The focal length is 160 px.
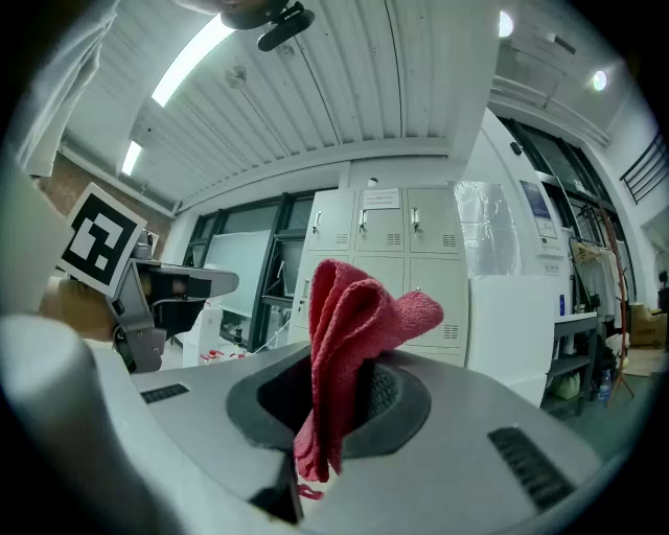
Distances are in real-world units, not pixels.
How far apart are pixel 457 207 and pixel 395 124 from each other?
1250mm

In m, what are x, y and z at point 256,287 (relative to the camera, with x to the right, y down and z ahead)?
(-1.032, 0.322, 1.959)

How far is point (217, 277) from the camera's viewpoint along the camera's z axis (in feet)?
0.518

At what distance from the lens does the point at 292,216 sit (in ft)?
7.396

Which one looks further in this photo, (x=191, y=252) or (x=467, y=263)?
(x=191, y=252)

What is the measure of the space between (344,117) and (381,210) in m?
1.292

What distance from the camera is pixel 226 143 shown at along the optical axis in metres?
1.620

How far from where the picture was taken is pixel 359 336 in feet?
0.253

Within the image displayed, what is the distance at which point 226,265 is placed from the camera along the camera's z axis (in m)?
2.309

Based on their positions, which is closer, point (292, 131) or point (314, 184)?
point (292, 131)

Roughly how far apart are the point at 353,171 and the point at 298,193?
3.262 ft

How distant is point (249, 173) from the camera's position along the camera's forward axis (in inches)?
85.26

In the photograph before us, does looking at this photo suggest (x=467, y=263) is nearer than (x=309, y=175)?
Yes

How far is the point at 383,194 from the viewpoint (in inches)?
35.56

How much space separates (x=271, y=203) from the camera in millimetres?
2419

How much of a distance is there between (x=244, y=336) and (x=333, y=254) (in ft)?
5.895

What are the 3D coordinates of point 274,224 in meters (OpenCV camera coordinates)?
(-0.841, -0.555, 2.099)
